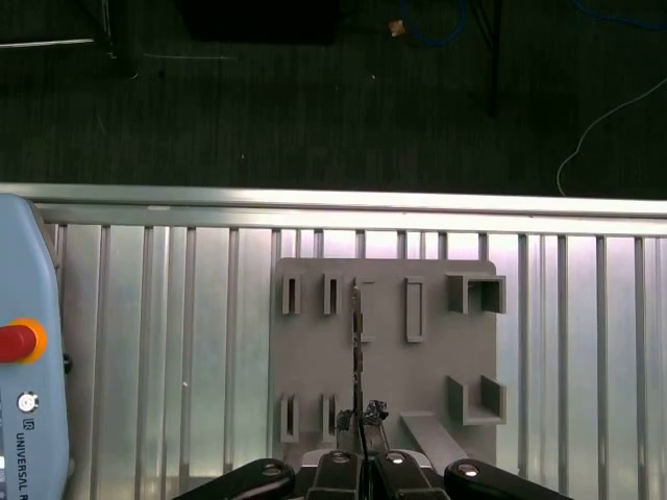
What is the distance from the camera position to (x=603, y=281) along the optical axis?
0.40 m

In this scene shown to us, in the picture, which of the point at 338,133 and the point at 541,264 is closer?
the point at 541,264

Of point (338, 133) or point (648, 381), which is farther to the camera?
point (338, 133)

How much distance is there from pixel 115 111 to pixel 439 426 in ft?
4.07

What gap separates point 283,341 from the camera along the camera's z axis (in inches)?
14.90

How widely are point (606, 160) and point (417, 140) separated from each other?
1.969 ft

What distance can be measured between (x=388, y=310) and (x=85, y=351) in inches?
10.99

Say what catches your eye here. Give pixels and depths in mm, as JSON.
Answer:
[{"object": "tabletop", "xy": [207, 344], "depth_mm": 380}, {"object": "grey fixture", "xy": [385, 376], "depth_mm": 380}]

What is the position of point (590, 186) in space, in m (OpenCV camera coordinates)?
(0.795, -0.211, 1.259)

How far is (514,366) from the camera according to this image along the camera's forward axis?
1.289ft

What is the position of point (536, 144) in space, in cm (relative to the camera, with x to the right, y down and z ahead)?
(62.3, -34.0, 125.2)

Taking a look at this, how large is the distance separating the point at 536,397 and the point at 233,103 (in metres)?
1.10

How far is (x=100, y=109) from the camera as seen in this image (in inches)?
46.67

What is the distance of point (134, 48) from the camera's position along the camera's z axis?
119.4 centimetres

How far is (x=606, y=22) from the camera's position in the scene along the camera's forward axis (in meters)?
1.30

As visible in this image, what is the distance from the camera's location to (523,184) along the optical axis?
124.2 centimetres

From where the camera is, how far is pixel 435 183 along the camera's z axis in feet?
4.01
